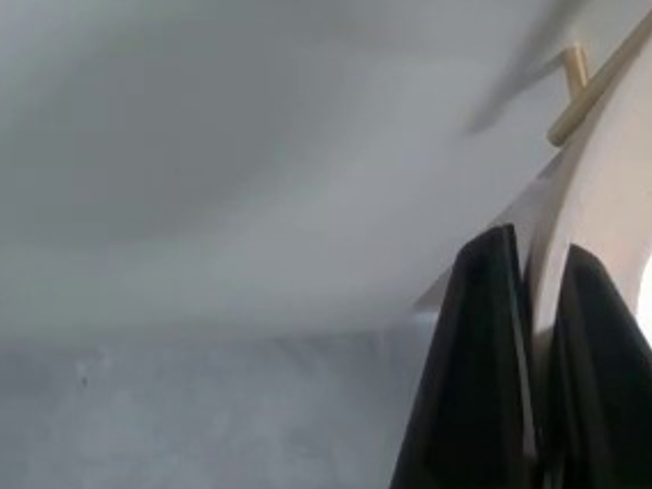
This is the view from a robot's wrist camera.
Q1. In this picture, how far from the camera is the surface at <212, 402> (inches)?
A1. 29.4 inches.

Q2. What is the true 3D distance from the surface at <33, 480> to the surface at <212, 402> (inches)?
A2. 6.3 inches.

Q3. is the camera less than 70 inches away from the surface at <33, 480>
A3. Yes.

